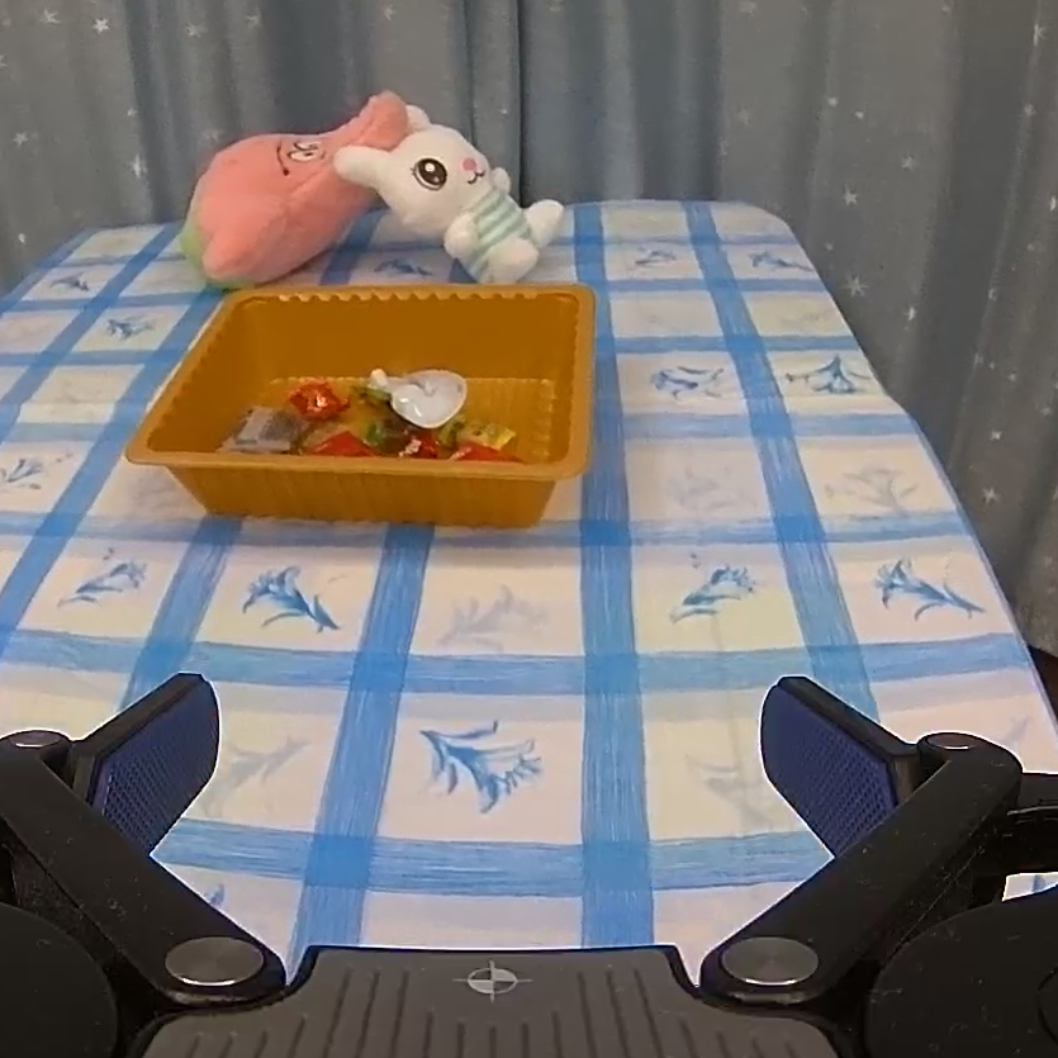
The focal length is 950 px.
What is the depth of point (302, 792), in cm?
40.8
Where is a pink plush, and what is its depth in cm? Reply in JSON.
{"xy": [271, 199], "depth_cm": 78.6}
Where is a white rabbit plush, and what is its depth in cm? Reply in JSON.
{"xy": [432, 181], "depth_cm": 76.0}
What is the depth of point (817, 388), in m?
0.658
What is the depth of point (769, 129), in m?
0.990
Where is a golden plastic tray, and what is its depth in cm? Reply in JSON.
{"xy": [517, 347], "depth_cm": 67.0}
